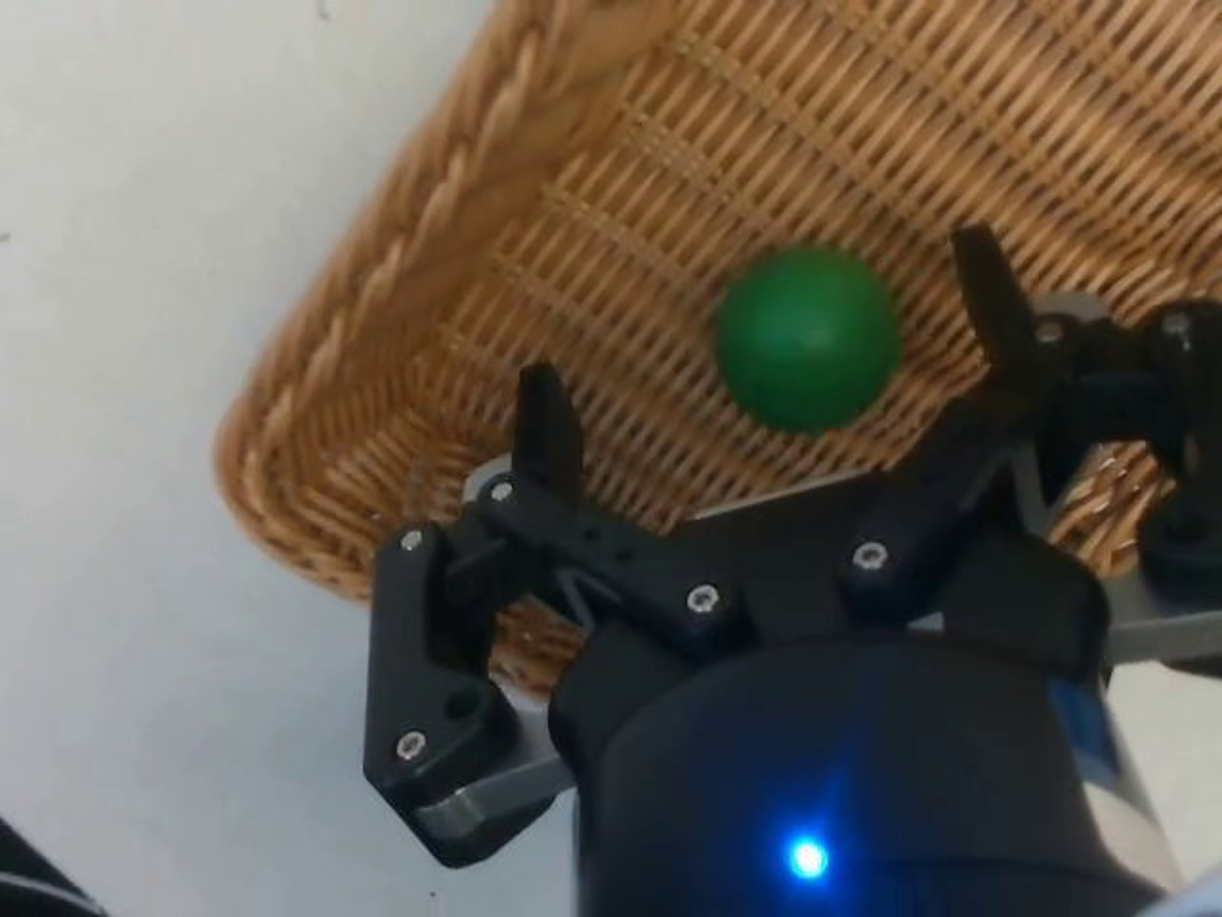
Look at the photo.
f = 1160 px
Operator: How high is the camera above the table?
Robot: 273 millimetres
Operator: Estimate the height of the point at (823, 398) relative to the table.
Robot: 48 millimetres
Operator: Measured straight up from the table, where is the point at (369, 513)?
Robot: 44 millimetres
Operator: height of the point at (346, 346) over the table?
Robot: 57 millimetres
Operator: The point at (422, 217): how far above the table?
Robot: 58 millimetres
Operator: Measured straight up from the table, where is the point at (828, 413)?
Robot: 47 millimetres
